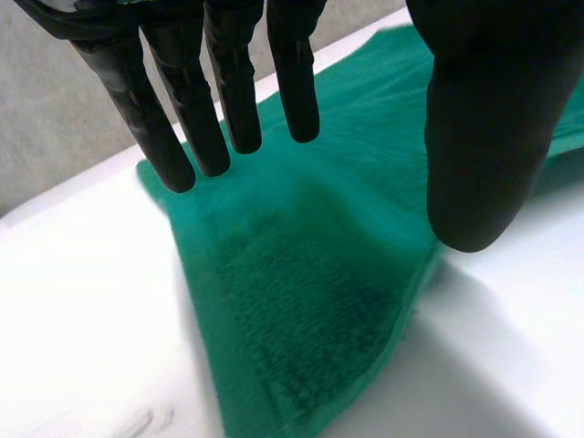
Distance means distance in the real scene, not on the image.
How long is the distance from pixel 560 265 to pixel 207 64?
60.7cm

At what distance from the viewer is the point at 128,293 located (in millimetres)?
208

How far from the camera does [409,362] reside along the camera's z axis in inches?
4.41

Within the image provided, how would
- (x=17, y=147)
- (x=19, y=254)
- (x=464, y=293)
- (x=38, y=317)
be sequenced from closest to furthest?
(x=464, y=293), (x=38, y=317), (x=19, y=254), (x=17, y=147)

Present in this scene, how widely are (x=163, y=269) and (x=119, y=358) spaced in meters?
0.060

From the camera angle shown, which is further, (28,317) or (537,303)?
(28,317)

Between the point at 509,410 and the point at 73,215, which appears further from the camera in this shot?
the point at 73,215

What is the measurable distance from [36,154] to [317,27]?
524mm

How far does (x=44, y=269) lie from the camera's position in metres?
0.292

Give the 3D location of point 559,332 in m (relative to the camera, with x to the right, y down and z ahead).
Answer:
(0.077, 0.032, 0.102)

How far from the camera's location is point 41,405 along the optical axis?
161mm

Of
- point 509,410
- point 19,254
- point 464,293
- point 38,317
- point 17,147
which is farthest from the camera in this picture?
point 17,147

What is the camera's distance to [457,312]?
4.70 inches

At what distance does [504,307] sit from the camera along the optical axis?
115 mm

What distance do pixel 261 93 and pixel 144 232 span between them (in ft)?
1.148

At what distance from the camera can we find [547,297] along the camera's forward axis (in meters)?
0.112

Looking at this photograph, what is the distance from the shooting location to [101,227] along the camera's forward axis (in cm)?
31.8

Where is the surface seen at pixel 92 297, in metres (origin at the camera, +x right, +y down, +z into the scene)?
(-0.125, 0.047, 0.222)

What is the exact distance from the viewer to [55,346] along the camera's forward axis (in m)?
0.194

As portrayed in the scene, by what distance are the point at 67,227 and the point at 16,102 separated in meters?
0.320

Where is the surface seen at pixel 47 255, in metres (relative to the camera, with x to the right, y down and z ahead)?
(-0.217, 0.030, 0.315)

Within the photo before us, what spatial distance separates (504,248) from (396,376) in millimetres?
65
